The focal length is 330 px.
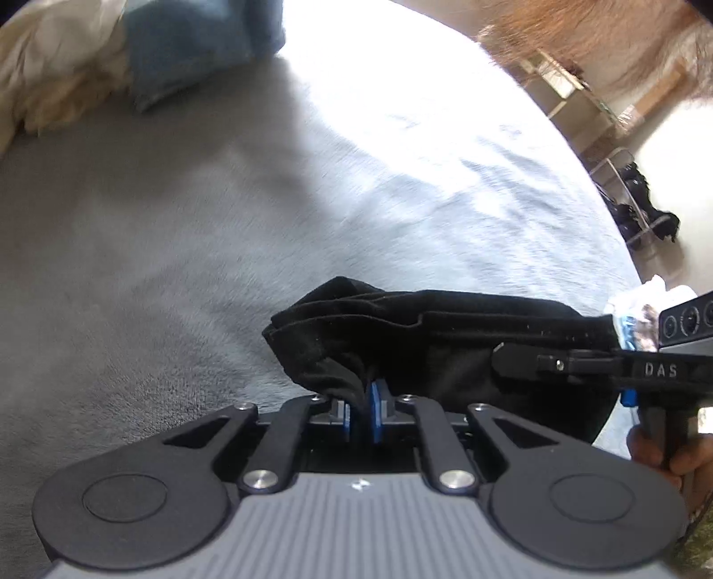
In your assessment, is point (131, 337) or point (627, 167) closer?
point (131, 337)

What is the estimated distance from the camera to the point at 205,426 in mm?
84

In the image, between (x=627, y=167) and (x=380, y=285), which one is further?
(x=627, y=167)

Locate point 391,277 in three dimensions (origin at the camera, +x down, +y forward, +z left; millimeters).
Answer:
(-24, 278, -25)

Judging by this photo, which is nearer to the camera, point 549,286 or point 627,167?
point 549,286

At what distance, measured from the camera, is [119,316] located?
0.579ft

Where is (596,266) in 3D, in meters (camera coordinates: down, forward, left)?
(-0.071, 0.489, -0.420)

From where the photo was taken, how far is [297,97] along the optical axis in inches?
13.18

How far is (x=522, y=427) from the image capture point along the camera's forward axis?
8.3 centimetres

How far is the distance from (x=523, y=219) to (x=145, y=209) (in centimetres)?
44.7

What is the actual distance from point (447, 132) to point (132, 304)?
0.453 metres

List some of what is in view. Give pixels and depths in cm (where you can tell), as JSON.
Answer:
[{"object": "folded black garment", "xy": [446, 339]}, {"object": "grey fleece bed cover", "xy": [156, 267], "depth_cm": 20.0}]

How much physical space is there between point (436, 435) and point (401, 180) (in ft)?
1.013

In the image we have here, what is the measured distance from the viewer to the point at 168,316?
0.192 meters

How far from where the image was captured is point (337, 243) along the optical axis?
0.270 metres

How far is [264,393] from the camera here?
7.87 inches

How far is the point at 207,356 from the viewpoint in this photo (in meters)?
0.194

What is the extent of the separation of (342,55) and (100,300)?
0.502 metres
